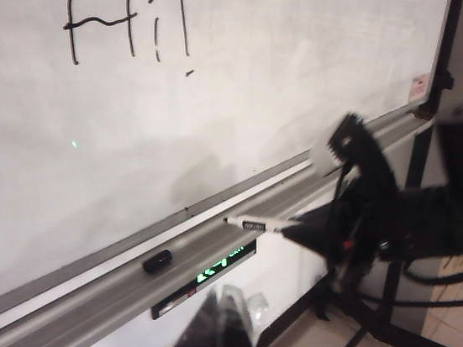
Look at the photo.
<question>Given the gripper's current pointing direction, how far ahead of the fingertips is the marker at 252,223?</question>
<answer>25 cm.</answer>
